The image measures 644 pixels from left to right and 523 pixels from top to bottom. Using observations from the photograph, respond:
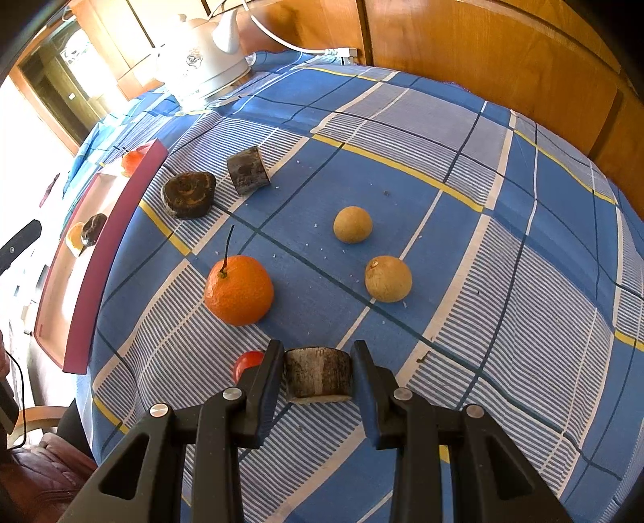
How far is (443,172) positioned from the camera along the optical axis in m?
0.169

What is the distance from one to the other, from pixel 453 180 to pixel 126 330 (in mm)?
297

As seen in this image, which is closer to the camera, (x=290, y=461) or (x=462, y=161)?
(x=290, y=461)

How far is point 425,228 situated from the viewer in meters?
0.156

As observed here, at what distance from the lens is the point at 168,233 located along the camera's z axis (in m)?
0.198

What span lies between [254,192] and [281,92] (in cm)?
19.0

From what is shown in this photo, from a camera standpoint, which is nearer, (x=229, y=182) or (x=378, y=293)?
(x=378, y=293)

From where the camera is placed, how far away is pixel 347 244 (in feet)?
0.533

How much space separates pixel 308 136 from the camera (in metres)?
0.211

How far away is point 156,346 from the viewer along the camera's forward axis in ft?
0.495

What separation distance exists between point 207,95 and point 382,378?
46.1 cm

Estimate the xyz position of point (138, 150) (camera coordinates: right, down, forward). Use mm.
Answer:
(-249, -182, 241)

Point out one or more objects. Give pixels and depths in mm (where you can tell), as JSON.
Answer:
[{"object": "dark fruit", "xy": [188, 194], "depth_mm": 178}, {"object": "small red fruit", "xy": [246, 362]}, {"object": "stem", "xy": [225, 253]}]

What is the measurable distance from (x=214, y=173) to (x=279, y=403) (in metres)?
0.214

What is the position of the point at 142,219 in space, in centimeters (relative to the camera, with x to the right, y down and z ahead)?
(-17.0, -6.0, 19.1)

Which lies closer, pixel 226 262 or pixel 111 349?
pixel 226 262

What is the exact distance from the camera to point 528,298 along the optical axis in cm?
12.2

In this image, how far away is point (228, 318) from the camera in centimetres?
13.3
